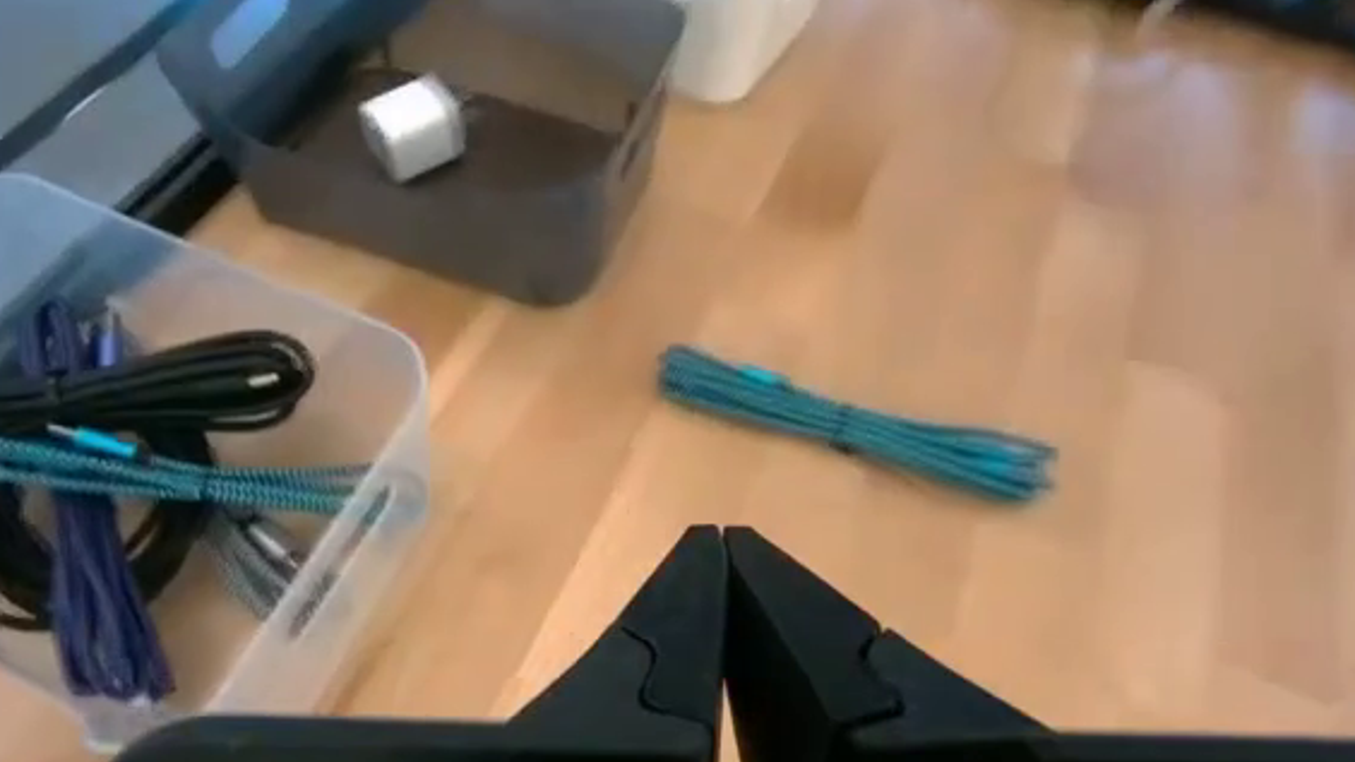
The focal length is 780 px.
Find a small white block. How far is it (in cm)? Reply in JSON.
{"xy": [409, 123], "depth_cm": 36.6}
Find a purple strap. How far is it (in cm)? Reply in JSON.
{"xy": [85, 527], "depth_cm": 25.2}
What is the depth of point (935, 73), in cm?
46.3
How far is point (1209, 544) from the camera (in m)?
0.319
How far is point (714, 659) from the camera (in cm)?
6.8
